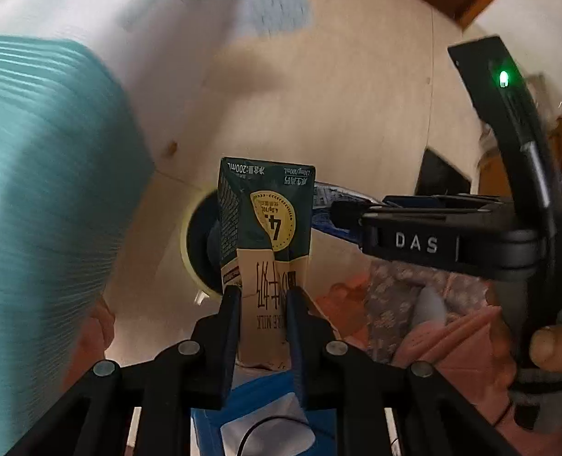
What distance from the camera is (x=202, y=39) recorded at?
0.169 metres

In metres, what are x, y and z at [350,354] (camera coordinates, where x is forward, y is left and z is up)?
(0.077, -0.021, -0.038)

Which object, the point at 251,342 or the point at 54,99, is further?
the point at 251,342

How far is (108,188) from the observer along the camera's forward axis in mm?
137

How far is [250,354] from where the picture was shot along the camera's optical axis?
117 mm

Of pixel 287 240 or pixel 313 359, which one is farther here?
pixel 287 240

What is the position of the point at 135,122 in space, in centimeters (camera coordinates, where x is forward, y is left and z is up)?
(13.7, 8.2, 6.0)

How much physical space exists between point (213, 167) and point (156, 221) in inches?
9.58

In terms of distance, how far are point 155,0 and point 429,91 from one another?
126.2cm

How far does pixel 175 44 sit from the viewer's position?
0.442ft

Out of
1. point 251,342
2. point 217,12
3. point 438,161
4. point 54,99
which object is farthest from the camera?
point 438,161

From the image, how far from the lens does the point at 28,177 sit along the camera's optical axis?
75mm

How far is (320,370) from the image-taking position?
2.88 inches

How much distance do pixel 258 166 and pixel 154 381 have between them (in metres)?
0.086

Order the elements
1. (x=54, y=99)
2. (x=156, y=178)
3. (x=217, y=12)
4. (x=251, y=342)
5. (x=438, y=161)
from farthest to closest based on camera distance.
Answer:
1. (x=438, y=161)
2. (x=156, y=178)
3. (x=217, y=12)
4. (x=251, y=342)
5. (x=54, y=99)

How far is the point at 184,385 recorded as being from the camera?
6.5 cm

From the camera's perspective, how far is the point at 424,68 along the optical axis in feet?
3.381

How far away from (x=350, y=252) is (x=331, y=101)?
539mm

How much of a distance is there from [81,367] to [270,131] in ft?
2.743

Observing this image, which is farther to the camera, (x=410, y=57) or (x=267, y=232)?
(x=410, y=57)

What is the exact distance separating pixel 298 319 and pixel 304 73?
1044 mm

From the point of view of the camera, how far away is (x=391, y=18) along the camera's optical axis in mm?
1051

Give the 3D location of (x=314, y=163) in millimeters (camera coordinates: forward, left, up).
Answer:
(901, -110, 209)
